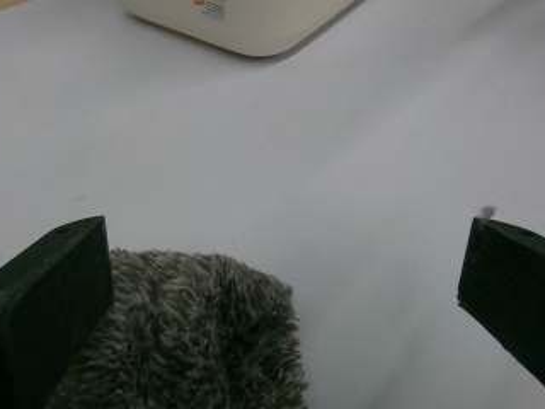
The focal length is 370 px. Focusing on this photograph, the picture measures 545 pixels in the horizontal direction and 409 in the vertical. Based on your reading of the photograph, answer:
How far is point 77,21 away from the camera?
0.300 meters

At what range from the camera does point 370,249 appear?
163mm

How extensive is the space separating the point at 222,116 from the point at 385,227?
0.115 metres

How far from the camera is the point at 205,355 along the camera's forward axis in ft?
0.317

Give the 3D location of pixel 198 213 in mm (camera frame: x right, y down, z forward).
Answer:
(-36, 4, 175)

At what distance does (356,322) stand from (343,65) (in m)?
0.180

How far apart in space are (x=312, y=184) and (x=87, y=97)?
0.521 ft

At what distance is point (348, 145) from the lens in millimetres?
205

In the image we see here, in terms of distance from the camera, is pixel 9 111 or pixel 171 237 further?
pixel 9 111

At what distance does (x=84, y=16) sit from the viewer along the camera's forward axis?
305 millimetres

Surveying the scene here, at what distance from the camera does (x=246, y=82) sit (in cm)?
24.3

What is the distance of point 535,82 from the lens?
241 millimetres

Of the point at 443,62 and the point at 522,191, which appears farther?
the point at 443,62

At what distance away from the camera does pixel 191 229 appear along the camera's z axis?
0.169 meters

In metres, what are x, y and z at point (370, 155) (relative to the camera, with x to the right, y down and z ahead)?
(0.052, -0.026, 0.200)

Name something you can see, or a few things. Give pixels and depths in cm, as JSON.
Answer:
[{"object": "cloth", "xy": [189, 328], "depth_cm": 9.6}]

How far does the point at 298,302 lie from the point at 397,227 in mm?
59

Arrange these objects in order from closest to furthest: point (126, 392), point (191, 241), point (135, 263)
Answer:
point (126, 392) → point (135, 263) → point (191, 241)
